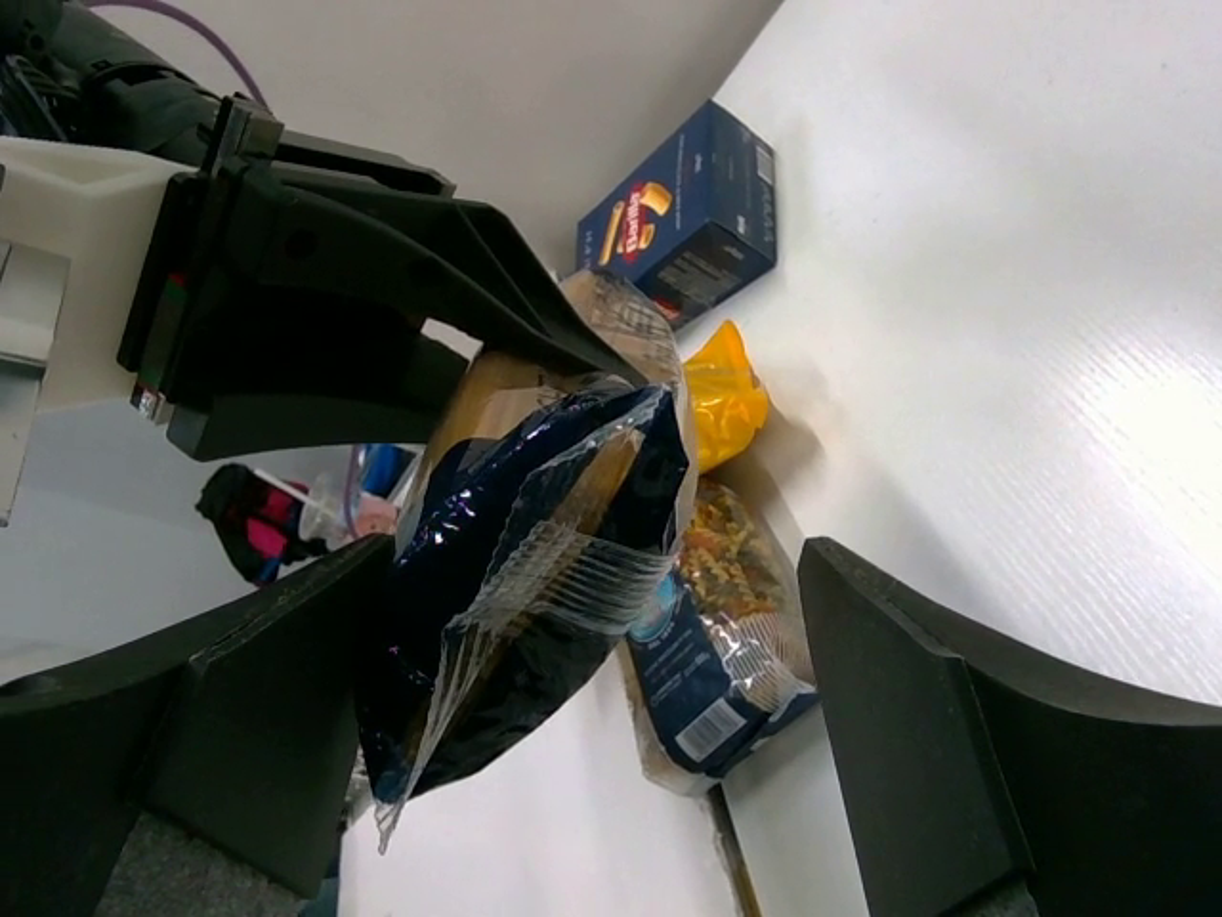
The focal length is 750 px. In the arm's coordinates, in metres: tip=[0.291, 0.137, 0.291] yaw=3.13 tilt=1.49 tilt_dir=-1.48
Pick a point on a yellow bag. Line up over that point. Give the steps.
Yellow bag: pixel (728, 392)
Spot straight below the gripper: (598, 549)
Offset right in the picture ≈ -0.157 m, after correcting for the viewing angle (in raw pixels, the point is right of the landing spot)
Offset up in the picture ≈ 0.239 m
Picture right, in the arm's axes = (cos(yaw), sin(yaw)) = (cos(3.13), sin(3.13)) = (-1.000, 0.012)
Picture up, in the arm's axes = (-sin(yaw), cos(yaw)) = (-0.012, -1.000)
Move = offset right * picture right + offset up * picture up = -0.157 * (-1.000, 0.012) + 0.239 * (-0.012, -1.000) = (0.154, -0.241) m
Goal = tip + move = (0.291, 0.137) + (0.154, -0.241) = (0.445, -0.104) m
Distance to move = sqrt(0.154^2 + (-0.241)^2) = 0.286 m
Lined up before moving (within 0.02 m)? 0.286 >= 0.02, so no
